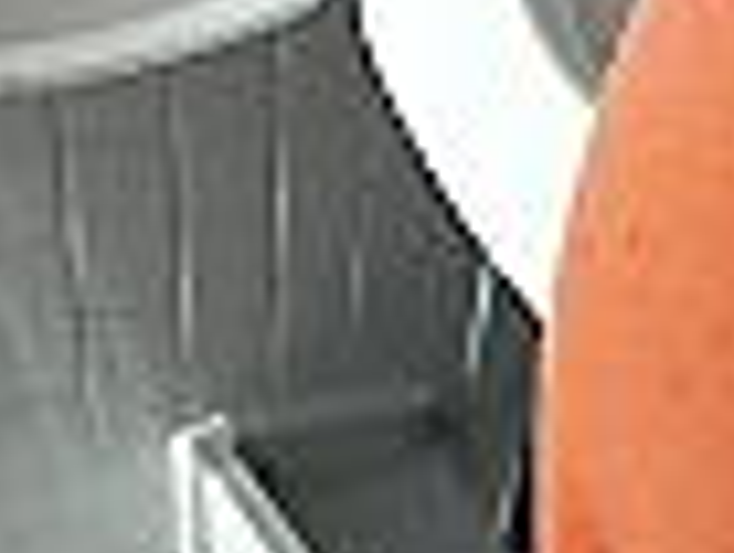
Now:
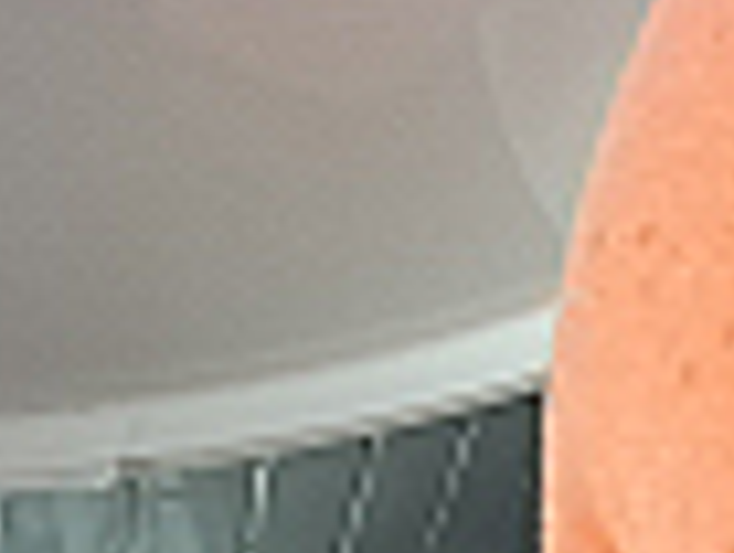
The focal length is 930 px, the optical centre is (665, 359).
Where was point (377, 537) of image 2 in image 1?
[302, 361]
